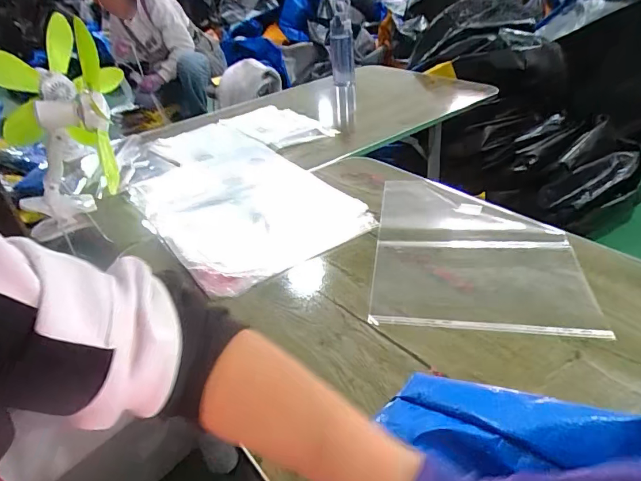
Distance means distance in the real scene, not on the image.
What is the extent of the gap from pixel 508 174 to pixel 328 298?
1.074 meters

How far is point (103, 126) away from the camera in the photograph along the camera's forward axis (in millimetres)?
872

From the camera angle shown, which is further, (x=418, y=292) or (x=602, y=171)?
(x=602, y=171)

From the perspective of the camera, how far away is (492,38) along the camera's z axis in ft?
5.010

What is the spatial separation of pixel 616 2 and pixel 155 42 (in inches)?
83.46

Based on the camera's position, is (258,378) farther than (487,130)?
No

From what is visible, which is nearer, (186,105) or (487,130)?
(487,130)

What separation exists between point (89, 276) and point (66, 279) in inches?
0.62

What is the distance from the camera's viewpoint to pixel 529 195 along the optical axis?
4.681ft

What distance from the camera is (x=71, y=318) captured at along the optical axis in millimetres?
255

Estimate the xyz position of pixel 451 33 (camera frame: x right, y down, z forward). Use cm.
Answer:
(46.3, -73.1, 158.7)

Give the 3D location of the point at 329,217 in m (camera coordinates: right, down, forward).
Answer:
(0.016, -0.041, 0.793)

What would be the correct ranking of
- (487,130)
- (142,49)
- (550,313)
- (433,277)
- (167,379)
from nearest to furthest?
(167,379)
(550,313)
(433,277)
(487,130)
(142,49)

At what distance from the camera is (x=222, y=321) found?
343 mm

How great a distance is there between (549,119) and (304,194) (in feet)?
3.611

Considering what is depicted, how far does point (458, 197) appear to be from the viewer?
33.55 inches

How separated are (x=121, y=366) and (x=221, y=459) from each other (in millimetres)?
732

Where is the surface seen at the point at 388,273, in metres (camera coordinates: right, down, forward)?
(0.102, 0.049, 0.673)

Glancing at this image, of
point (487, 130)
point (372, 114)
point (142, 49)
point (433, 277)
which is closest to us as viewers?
point (433, 277)

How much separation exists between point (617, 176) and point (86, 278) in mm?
1558

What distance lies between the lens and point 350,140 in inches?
44.18

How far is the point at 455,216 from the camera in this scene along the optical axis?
31.23 inches

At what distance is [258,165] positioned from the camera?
0.977 metres
